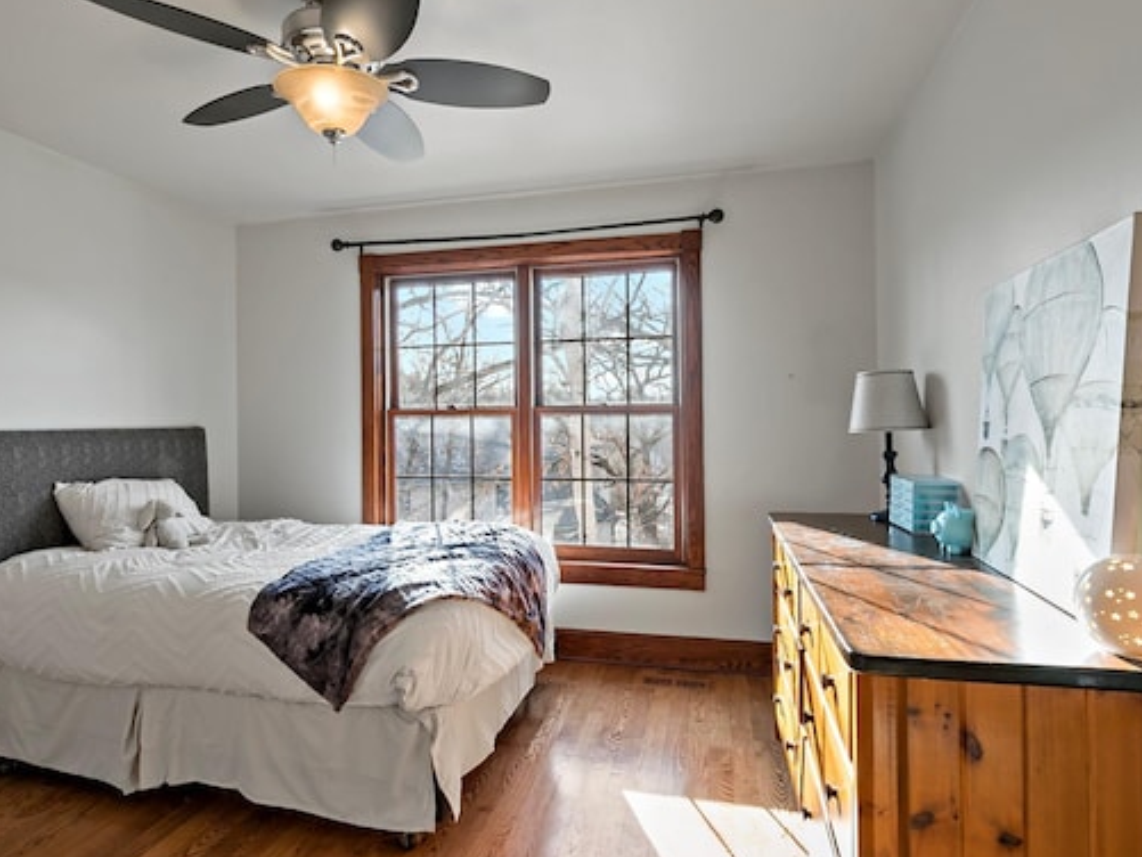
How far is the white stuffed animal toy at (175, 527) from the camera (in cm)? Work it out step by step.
Edges: (144, 526), (213, 526)
Physical size ≈ 31.2 cm
Size in pixels = 213 - 144 = 69 px
Focal length ≈ 690 px
Distance from the camera = focal length * physical size / size in pixels = 690 * 31.2 / 69 = 312.0 cm
